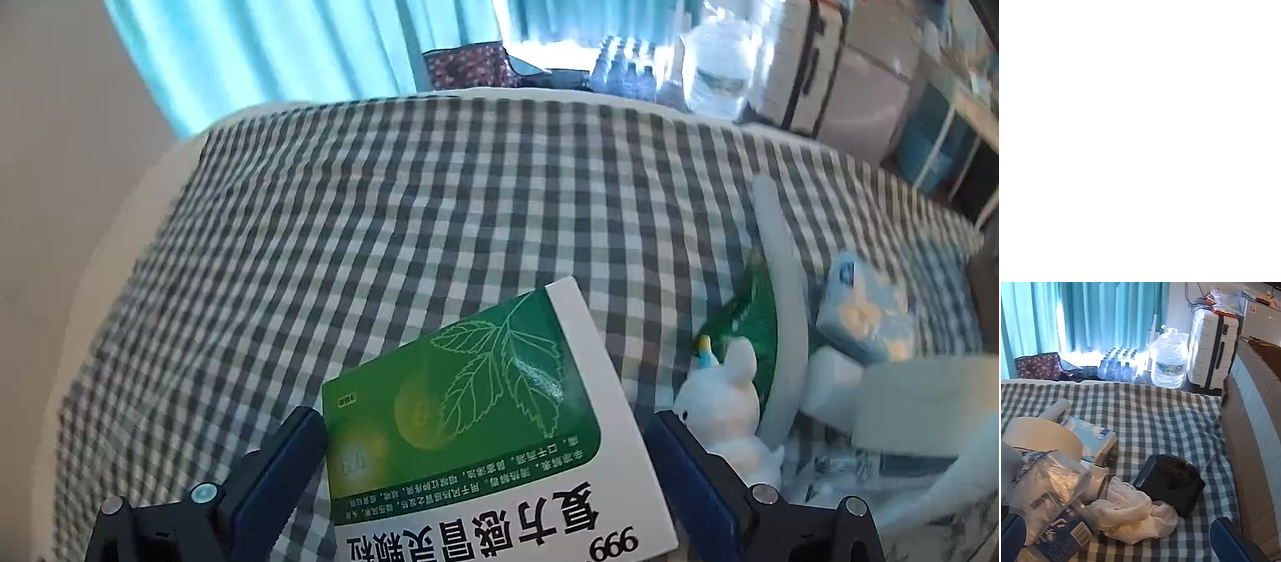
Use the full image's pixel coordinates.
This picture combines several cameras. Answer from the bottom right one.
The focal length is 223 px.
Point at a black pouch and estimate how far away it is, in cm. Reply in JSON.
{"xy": [1170, 481], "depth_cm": 23.2}
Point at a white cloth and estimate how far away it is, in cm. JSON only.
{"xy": [1137, 520], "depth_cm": 19.8}
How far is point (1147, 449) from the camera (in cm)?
30.4
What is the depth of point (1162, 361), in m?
1.471
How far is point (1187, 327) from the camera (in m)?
1.574
